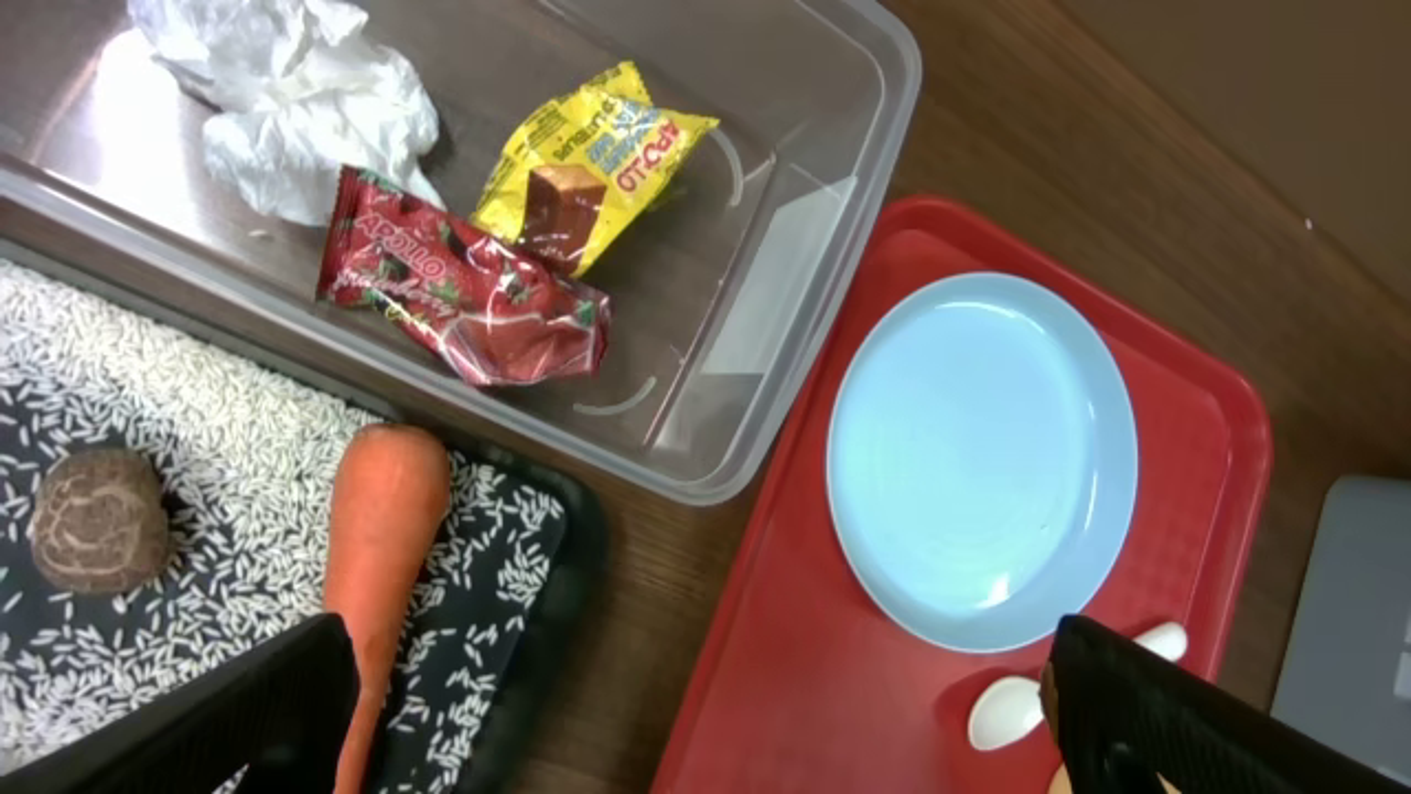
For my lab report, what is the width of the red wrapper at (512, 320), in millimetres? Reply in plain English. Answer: A gripper closing on the red wrapper at (512, 320) needs an opening of about 49mm.
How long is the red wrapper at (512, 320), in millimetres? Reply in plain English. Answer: The true length of the red wrapper at (512, 320), not its pixel size, is 106mm.
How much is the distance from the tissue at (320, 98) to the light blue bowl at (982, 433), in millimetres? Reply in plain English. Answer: Straight-line distance, the tissue at (320, 98) to the light blue bowl at (982, 433): 328mm.
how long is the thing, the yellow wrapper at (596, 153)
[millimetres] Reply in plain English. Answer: In real life, the yellow wrapper at (596, 153) is about 80mm long.
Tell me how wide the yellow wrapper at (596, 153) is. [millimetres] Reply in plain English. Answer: In reality, the yellow wrapper at (596, 153) is 53mm wide.
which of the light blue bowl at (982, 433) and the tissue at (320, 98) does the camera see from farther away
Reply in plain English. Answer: Between the light blue bowl at (982, 433) and the tissue at (320, 98), the object deeper in the scene is the light blue bowl.
